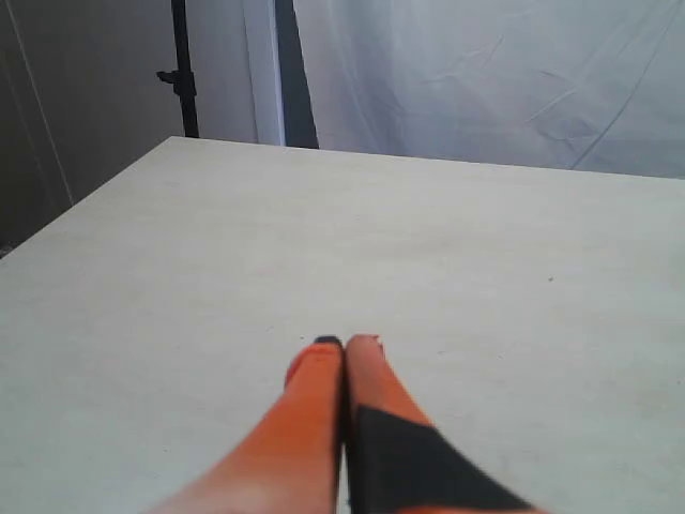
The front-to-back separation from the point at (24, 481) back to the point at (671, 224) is 0.233 m.
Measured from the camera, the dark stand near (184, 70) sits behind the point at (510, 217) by 0.225 m.
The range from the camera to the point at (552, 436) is 0.326 m.
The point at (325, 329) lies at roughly 0.408 m from the camera.
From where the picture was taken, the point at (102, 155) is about 1.234 m away.
